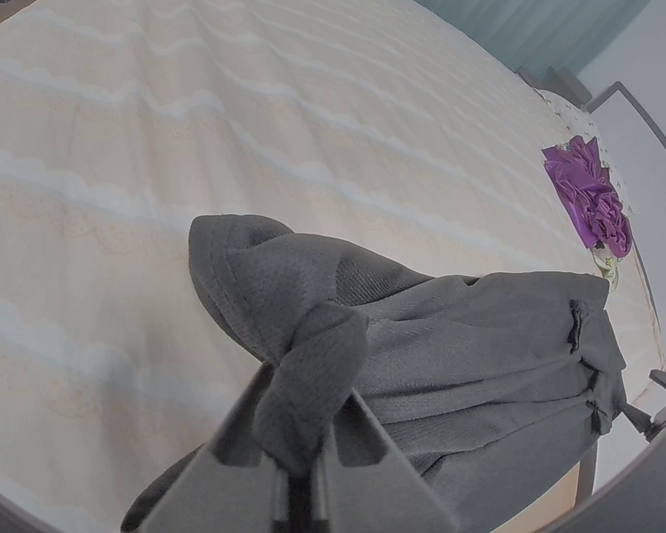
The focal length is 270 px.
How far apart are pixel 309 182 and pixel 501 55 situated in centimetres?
191.8

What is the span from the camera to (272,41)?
212 millimetres

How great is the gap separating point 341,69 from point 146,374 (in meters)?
0.308

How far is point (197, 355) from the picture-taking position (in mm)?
103

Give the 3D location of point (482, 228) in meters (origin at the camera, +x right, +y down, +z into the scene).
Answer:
(0.147, -0.033, 0.248)

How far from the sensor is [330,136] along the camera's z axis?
0.635ft

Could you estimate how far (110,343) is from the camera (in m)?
0.088

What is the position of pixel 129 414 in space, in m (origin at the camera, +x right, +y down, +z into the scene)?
(-0.077, 0.062, 0.083)

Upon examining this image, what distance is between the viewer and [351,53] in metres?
0.271

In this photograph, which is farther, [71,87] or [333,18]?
[333,18]

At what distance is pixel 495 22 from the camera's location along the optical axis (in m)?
1.014

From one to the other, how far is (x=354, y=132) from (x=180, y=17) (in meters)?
0.208

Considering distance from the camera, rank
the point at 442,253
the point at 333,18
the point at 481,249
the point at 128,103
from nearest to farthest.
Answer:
the point at 128,103 → the point at 442,253 → the point at 481,249 → the point at 333,18

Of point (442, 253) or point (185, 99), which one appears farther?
point (442, 253)

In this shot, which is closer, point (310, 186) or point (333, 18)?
point (310, 186)

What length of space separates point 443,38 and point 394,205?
764 mm

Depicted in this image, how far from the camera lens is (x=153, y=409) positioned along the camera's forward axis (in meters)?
0.088

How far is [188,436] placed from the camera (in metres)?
0.091

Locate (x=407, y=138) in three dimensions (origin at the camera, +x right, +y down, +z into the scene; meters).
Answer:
(0.075, -0.122, 0.243)

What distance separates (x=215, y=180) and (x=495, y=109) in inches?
23.29

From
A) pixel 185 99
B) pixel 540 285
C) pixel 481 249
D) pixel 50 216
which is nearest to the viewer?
pixel 50 216

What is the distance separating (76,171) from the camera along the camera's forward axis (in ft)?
0.324

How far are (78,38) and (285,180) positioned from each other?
0.726 ft
